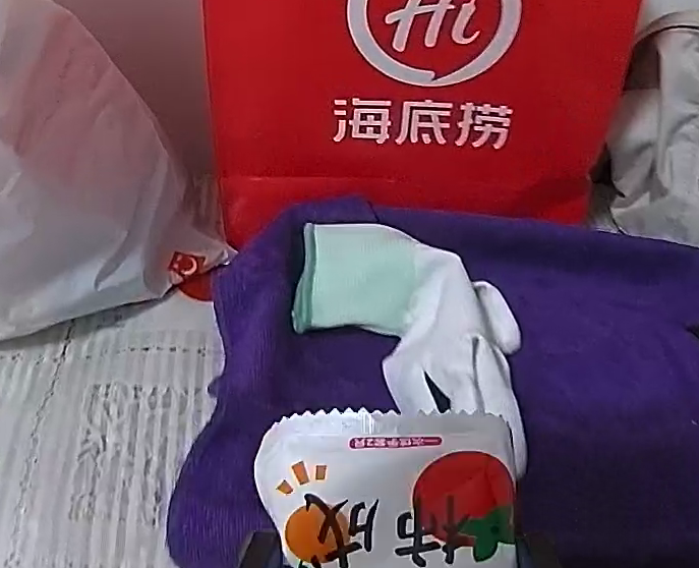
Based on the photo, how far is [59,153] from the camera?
0.833ft

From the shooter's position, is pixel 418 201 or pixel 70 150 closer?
pixel 70 150

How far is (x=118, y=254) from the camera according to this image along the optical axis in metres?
0.312

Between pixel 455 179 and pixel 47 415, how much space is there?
256 mm

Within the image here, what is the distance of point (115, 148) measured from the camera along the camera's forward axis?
293 mm

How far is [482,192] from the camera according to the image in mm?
361

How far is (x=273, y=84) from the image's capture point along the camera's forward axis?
1.035 ft

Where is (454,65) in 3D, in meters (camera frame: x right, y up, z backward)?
(0.052, 0.115, -0.308)

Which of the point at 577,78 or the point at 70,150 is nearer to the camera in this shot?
the point at 70,150

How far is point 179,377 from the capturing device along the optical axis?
30.7 cm

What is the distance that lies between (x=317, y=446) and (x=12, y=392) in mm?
246

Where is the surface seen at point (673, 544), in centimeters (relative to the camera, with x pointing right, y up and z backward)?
(12.8, -9.9, -20.7)

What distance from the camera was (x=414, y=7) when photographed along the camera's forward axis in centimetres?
28.7

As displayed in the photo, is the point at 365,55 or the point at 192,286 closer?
the point at 365,55

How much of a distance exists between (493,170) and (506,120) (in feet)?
0.107

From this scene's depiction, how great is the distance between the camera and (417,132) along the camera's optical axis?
0.335 metres

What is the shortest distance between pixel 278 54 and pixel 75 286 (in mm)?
155
